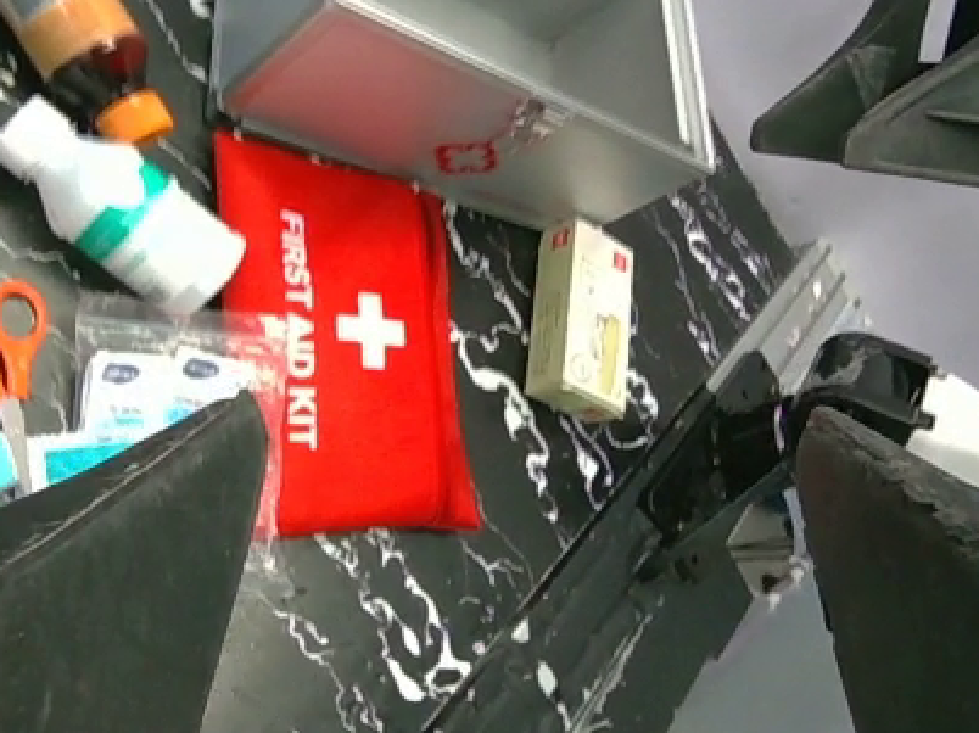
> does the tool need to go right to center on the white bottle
No.
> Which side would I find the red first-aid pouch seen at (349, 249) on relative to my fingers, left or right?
Left.
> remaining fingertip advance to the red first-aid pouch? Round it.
24 centimeters.
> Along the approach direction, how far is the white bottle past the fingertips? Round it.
18 centimeters.
